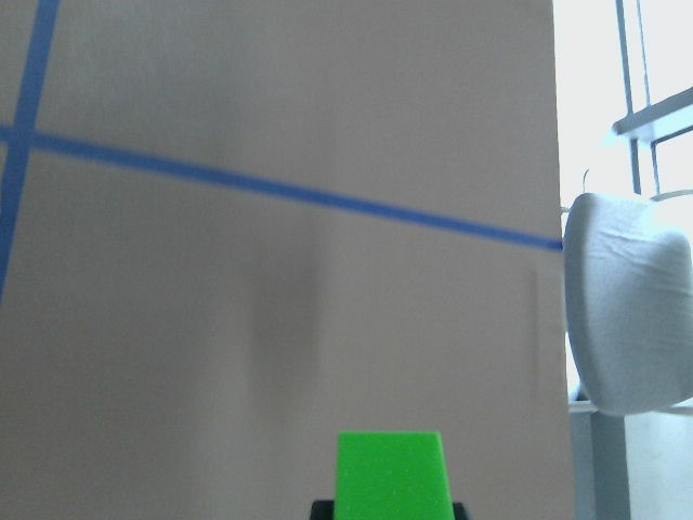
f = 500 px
Report the depth value at the surface at (457,116). Use cm. 44.9 cm
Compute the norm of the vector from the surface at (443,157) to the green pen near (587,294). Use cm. I don't see the green pen anywhere in the frame.
Find the distance between the surface at (198,48) and the surface at (132,328). Use cm. 19.9 cm
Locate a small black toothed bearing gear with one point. I don't see a small black toothed bearing gear.
What's the camera depth reading for the green brick? Use cm. 14.3 cm
